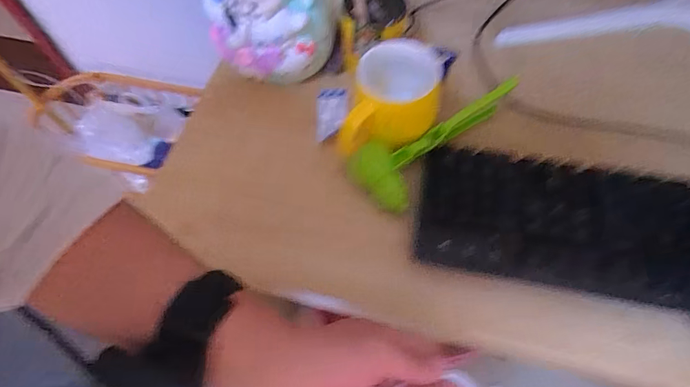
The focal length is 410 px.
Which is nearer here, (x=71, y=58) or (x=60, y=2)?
(x=60, y=2)

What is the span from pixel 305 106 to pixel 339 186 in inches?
4.77

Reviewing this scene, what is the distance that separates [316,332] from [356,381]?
39 mm

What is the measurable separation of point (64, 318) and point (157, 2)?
881mm

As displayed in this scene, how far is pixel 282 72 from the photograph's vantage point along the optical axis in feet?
1.530

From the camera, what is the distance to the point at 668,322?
34.1 cm

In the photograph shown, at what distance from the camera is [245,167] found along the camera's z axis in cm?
45.6

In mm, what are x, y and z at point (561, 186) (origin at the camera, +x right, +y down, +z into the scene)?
(203, -6, 387)

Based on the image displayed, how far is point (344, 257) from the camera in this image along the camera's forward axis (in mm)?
404

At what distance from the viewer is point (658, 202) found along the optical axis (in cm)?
37.2

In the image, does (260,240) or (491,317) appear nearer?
(491,317)

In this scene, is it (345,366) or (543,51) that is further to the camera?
(543,51)

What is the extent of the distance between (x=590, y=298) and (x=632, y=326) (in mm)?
36

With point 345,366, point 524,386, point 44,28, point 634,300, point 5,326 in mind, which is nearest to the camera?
point 345,366

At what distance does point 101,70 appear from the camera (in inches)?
45.58

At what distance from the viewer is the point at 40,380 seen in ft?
1.804

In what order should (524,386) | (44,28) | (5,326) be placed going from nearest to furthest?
1. (5,326)
2. (524,386)
3. (44,28)

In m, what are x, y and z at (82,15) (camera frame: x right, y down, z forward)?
(-0.656, -0.446, 1.025)

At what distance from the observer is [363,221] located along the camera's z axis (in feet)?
1.352

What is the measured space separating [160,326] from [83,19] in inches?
42.69

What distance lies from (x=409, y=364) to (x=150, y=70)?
114.3cm

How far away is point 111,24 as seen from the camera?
3.394 ft

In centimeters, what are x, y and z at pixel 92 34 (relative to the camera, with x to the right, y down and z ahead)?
(-65.6, -41.4, 106.7)
